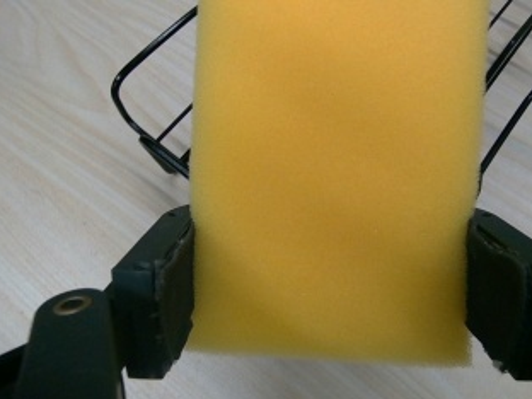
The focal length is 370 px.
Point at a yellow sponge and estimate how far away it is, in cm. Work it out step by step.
Location: (338, 98)
Edges: (191, 169), (477, 183)
Apparent size = √((477 - 191)² + (183 - 169)²) = 286 px
Actual size ≈ 6.9 cm
Distance = focal length · actual size / apparent size = 370 · 6.9 / 286 = 8.9 cm
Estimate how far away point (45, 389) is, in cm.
4.8
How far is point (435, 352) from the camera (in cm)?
9.0
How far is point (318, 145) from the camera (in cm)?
8.8
